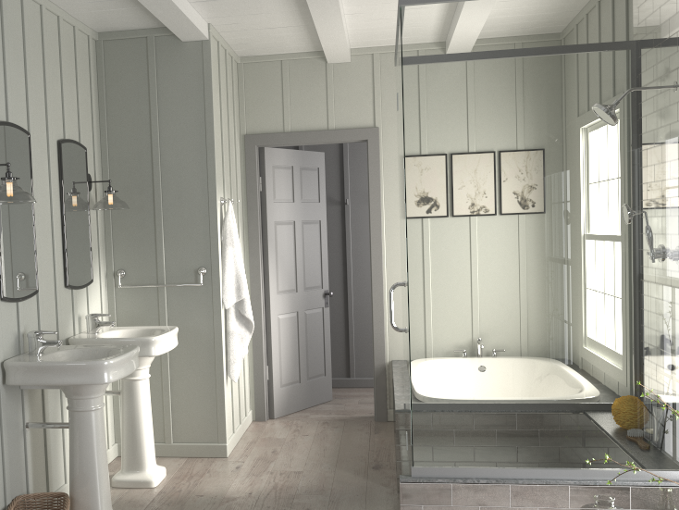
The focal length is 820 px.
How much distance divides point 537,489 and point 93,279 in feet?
9.78

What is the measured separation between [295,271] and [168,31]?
2224 mm

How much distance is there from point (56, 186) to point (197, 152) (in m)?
1.03

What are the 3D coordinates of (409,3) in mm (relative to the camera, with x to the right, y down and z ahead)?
(265, -970, 3241)

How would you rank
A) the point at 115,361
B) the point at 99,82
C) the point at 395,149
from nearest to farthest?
the point at 115,361
the point at 99,82
the point at 395,149

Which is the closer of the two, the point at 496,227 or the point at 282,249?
the point at 496,227

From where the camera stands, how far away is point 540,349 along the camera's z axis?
10.8 ft

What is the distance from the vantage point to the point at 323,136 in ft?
20.2

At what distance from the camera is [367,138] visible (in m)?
6.13

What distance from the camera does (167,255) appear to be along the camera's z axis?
17.1ft

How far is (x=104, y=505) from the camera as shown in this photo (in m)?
3.88

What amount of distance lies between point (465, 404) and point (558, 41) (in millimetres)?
1434

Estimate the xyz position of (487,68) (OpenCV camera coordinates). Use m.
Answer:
(0.56, -0.72, 3.25)

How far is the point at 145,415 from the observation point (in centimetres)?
467

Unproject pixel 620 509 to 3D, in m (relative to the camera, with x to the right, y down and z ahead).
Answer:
(1.06, 0.97, 3.24)

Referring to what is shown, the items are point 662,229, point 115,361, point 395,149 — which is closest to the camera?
point 662,229

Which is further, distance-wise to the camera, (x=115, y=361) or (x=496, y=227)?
(x=115, y=361)

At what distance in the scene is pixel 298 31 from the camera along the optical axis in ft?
18.0

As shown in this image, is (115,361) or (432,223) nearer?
(432,223)

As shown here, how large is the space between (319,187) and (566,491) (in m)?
4.02

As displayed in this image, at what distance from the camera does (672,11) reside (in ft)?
10.5

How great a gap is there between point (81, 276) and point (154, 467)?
4.01ft

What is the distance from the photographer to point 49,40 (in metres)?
4.43
